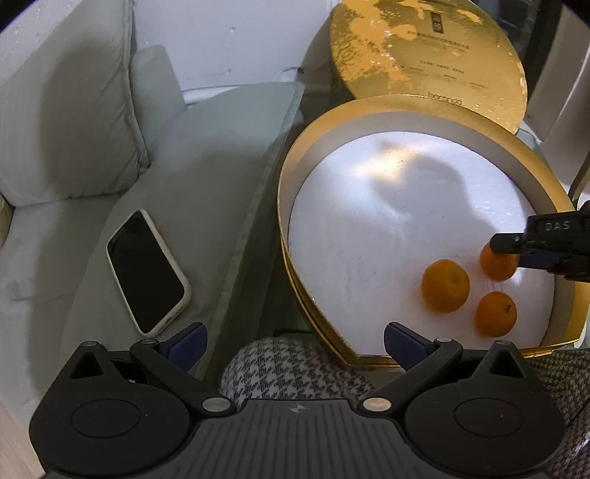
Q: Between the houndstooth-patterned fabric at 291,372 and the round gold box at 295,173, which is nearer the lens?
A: the houndstooth-patterned fabric
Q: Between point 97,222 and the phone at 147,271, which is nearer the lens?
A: the phone at 147,271
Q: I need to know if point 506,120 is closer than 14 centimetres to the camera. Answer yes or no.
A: no
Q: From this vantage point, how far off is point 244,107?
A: 39.4 centimetres
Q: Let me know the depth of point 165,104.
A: 44.6 centimetres
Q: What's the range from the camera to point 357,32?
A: 30.6 centimetres
